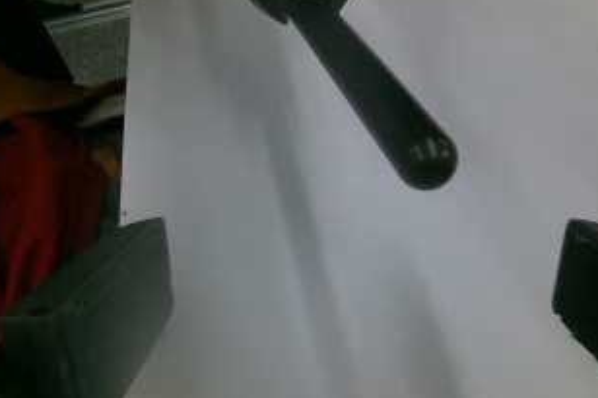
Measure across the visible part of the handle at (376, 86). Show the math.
True size: about 1.1 cm
Opposite edges: (354, 106), (392, 73)
Size in the image = sqrt((392 - 354)^2 + (106 - 73)^2) = 50 px
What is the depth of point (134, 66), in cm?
23.1
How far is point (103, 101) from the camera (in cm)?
35.7
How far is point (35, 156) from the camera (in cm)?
26.9
